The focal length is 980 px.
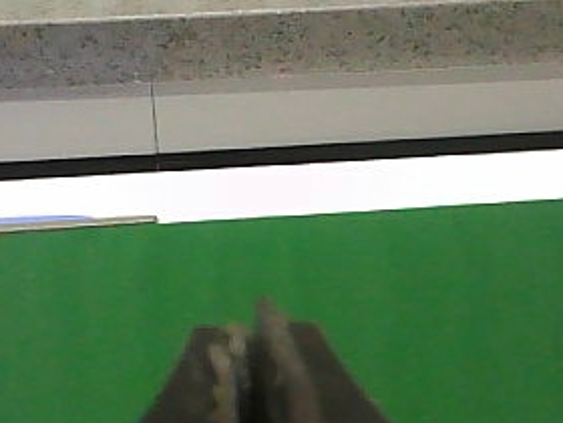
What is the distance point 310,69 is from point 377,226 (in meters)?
0.192

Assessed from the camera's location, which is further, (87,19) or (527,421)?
(87,19)

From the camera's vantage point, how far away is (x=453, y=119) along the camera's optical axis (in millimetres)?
585

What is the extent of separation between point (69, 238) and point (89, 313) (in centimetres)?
5.0

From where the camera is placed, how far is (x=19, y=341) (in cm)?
32.1

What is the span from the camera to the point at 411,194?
1.756 ft

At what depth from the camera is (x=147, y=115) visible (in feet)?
1.861

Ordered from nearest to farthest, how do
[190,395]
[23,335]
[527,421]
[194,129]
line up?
[190,395], [527,421], [23,335], [194,129]

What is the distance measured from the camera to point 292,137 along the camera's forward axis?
582mm

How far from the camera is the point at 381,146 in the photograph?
1.934 ft

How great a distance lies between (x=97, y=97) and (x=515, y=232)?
278 mm

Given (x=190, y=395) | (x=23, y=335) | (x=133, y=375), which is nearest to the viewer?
(x=190, y=395)

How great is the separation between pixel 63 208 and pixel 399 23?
0.210 m

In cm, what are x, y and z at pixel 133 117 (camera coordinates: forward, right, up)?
(56.8, -8.6, 5.4)

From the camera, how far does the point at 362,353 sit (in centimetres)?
31.1

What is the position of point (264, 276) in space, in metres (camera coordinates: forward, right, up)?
(0.349, -0.006, -0.023)

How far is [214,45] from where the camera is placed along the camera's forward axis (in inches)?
21.15

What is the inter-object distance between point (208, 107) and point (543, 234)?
0.251 metres

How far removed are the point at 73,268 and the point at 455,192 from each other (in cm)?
24.7

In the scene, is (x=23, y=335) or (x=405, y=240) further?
(x=405, y=240)

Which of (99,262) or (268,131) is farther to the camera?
(268,131)

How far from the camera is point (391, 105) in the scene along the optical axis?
57.7cm

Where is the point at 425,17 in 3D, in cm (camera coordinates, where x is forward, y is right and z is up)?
(53.7, 7.8, 10.6)
